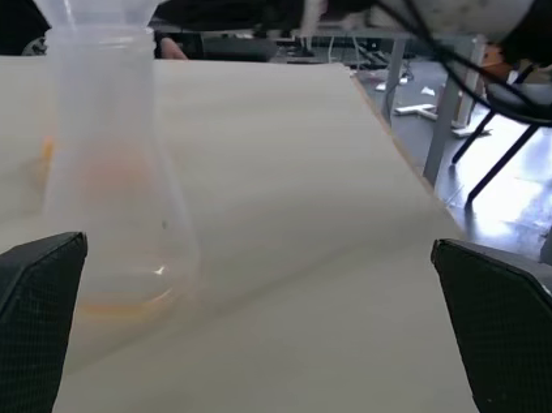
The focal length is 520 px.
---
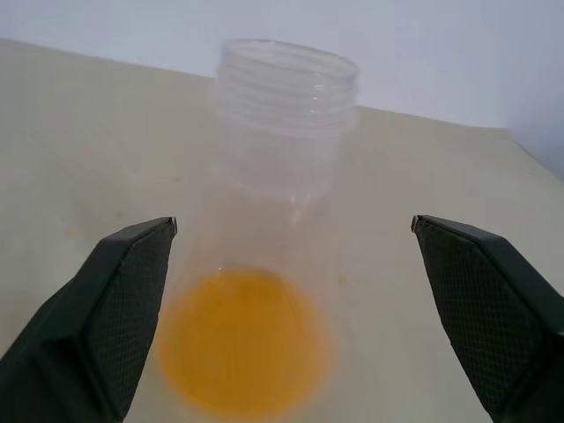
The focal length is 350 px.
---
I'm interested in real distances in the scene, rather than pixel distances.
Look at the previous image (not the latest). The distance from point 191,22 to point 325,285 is 7.2 inches.
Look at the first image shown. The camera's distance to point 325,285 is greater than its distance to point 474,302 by 7.4 inches.
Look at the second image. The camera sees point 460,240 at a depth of 3.0 inches.
